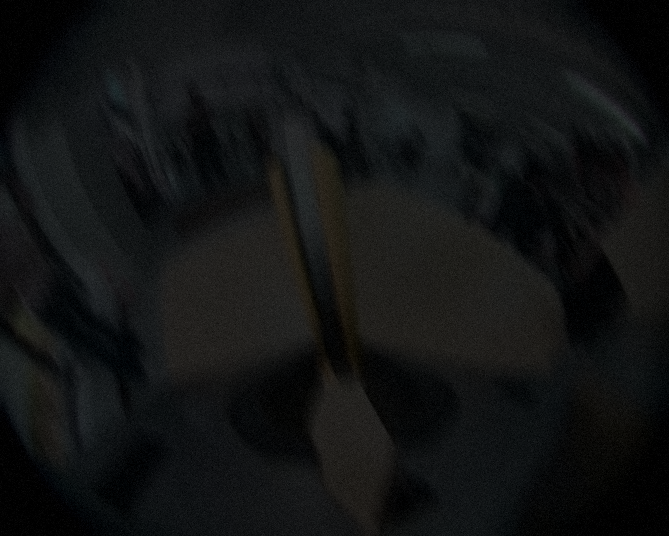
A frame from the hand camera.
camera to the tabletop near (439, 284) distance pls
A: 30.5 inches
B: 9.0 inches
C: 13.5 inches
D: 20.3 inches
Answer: C: 13.5 inches
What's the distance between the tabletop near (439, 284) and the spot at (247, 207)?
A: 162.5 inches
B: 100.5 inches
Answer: B: 100.5 inches
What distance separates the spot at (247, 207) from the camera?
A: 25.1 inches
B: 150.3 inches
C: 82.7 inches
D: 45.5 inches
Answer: C: 82.7 inches
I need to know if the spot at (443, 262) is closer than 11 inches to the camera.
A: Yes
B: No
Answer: B: No
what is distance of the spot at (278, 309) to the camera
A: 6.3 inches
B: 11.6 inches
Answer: B: 11.6 inches
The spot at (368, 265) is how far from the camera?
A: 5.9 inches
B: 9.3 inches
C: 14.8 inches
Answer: C: 14.8 inches
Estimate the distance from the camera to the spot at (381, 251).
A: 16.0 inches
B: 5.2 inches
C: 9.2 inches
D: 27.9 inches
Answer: A: 16.0 inches
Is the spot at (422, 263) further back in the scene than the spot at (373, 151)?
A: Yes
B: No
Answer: B: No
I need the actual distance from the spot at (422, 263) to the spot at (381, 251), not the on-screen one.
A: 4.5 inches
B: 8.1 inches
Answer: A: 4.5 inches
